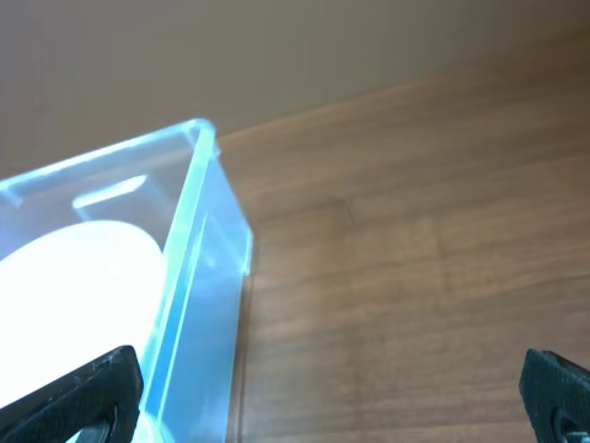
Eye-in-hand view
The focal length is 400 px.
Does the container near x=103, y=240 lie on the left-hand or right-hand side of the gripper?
Left
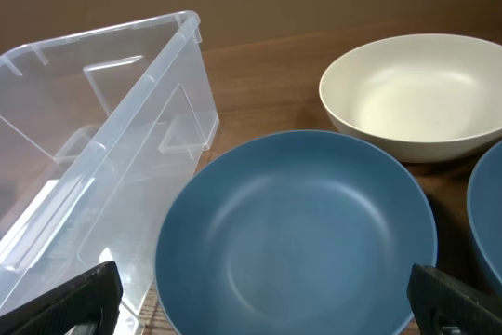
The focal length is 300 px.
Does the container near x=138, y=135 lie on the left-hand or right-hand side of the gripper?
Left
